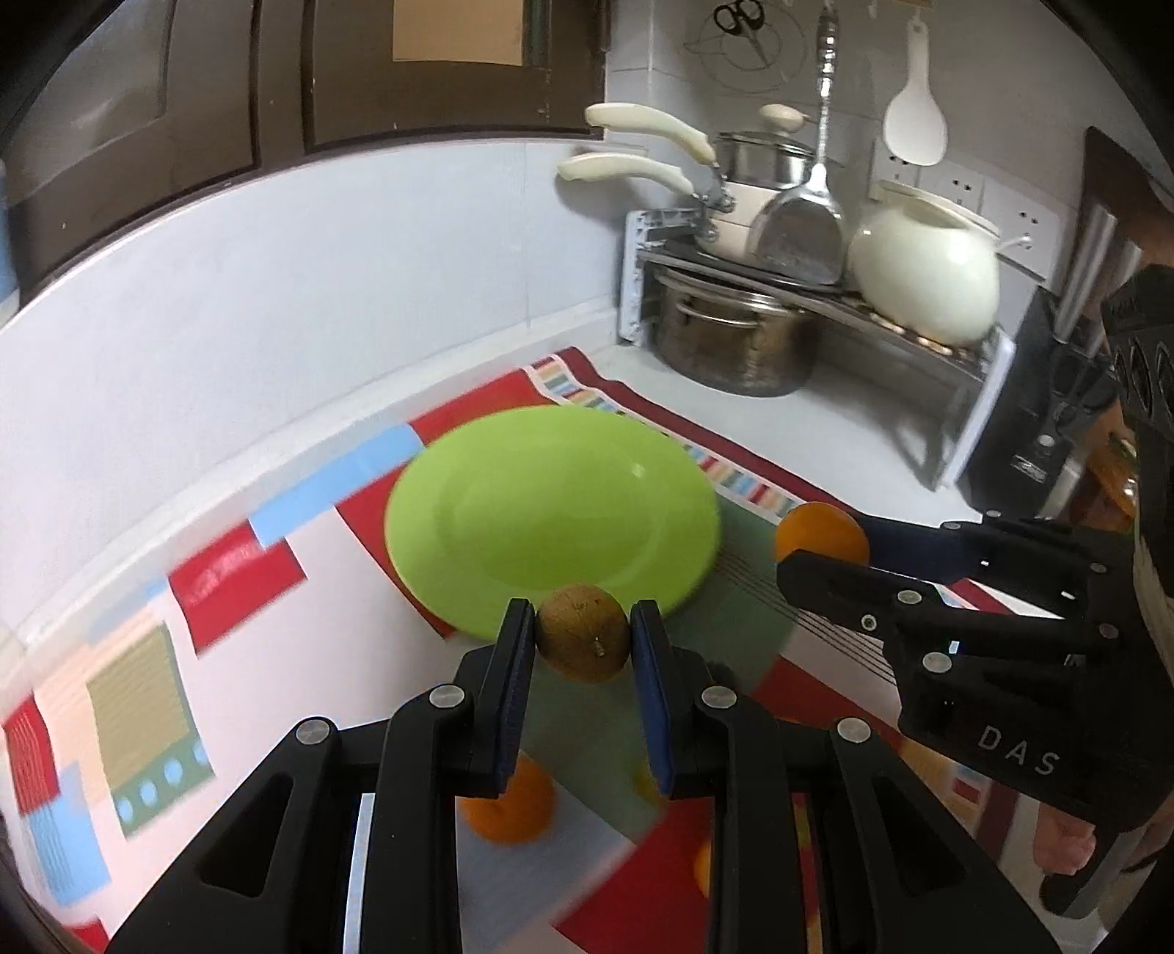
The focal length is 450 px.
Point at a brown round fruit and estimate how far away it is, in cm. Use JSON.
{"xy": [584, 637], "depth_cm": 10.8}
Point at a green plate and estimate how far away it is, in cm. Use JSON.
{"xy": [551, 507], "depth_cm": 30.7}
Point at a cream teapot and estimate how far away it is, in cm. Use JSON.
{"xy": [925, 283], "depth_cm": 25.2}
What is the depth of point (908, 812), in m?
0.043
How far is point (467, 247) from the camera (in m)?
0.329
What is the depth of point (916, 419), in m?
0.440
